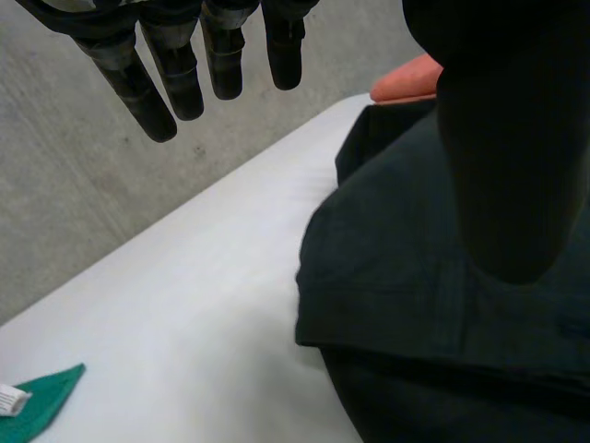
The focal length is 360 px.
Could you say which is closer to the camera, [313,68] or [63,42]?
[63,42]

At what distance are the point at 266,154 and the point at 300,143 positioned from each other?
79 mm

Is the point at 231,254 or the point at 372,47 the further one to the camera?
the point at 372,47

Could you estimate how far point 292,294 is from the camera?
0.312 meters

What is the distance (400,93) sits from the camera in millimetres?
631

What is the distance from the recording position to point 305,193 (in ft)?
1.642

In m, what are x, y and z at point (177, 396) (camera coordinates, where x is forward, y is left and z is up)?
(0.267, 0.088, -0.128)

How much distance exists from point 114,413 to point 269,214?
28.5 cm

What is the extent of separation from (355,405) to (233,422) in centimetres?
8.2

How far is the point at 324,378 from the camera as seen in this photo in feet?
0.733

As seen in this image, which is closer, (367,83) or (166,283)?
(166,283)

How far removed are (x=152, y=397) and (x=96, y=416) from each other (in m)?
0.051

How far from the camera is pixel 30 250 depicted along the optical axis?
1.853ft

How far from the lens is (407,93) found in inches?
24.34

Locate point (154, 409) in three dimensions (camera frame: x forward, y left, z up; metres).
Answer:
(0.265, 0.105, -0.137)

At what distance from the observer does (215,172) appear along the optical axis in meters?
0.754

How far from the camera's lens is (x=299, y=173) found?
0.578 meters

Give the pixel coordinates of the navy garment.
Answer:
(415, 305)
